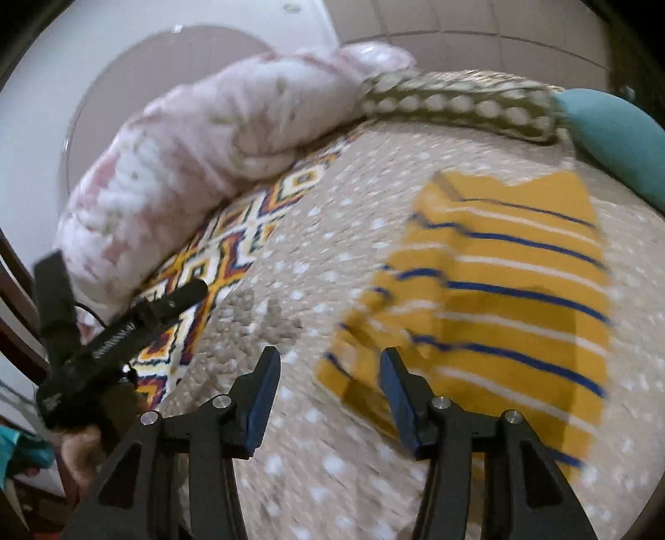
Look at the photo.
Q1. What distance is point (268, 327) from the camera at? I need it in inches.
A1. 8.6 inches

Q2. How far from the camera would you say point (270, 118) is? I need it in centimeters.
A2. 34.0 centimeters

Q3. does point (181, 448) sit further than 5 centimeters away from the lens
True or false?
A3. True

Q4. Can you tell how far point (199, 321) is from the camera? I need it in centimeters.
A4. 25.8 centimeters

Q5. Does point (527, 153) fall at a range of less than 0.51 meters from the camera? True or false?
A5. True

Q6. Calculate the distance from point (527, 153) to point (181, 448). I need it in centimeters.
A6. 48.1 centimeters

